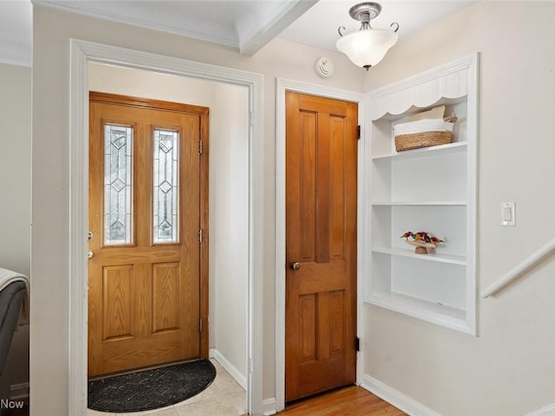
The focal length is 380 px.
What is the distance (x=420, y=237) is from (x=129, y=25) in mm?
2130

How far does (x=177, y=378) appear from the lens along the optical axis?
2.94 metres

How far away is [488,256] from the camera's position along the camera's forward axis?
79.9 inches

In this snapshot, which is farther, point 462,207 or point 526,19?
point 462,207

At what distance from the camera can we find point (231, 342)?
3028 mm

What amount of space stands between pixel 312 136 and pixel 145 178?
4.54 ft

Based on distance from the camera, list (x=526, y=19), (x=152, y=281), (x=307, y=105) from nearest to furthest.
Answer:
(x=526, y=19)
(x=307, y=105)
(x=152, y=281)

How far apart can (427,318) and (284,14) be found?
6.26ft

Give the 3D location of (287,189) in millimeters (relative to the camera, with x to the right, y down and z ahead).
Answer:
(65, -124, 2542)

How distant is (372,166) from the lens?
2.76 meters

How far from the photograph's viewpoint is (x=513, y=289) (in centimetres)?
191

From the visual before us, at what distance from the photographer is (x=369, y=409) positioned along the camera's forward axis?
250 centimetres

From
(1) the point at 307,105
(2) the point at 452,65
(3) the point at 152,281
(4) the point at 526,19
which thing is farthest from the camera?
(3) the point at 152,281

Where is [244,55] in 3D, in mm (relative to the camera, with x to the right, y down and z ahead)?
(-206, -954, 2379)

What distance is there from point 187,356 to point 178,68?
232 centimetres

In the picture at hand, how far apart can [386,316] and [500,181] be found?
118 cm

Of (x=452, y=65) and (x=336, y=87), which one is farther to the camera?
(x=336, y=87)

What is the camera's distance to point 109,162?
2.96 m

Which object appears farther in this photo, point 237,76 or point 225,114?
point 225,114

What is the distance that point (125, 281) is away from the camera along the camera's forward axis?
302 centimetres

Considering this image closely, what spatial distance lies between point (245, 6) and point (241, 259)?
65.6 inches

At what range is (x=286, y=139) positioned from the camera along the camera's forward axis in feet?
8.33

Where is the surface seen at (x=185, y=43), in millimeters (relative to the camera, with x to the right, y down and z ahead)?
(-532, -958, 2225)
